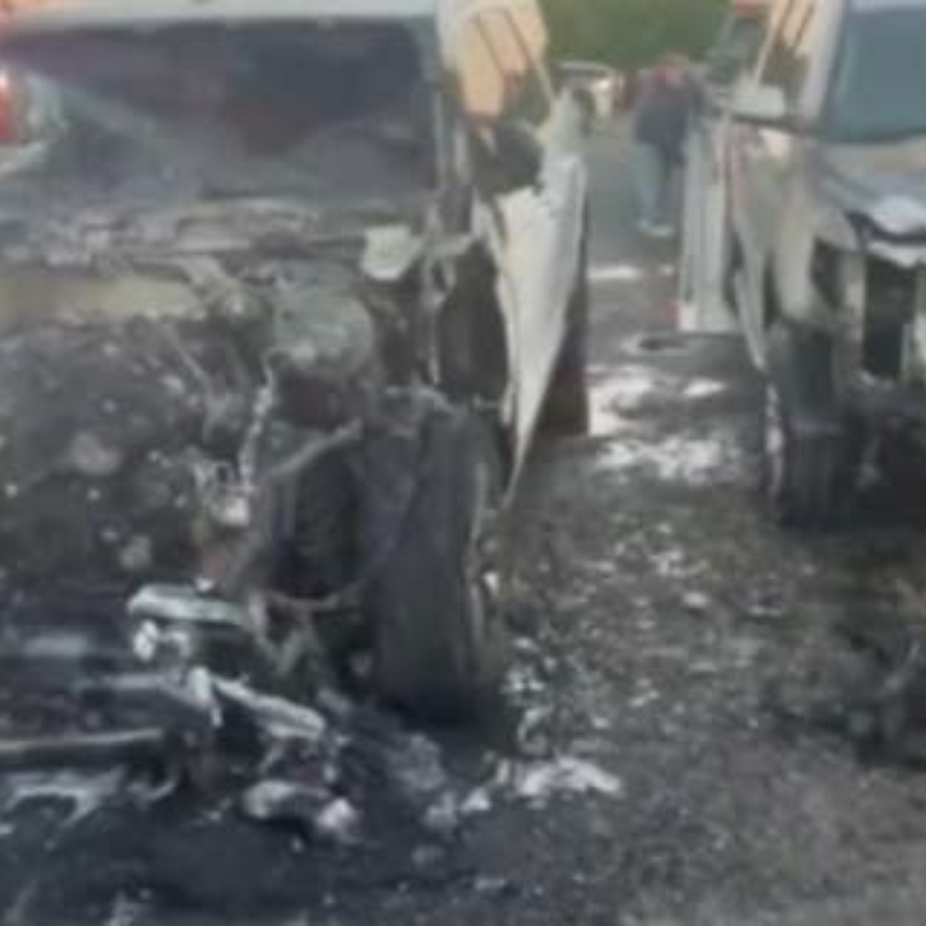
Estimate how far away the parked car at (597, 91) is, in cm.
910.2
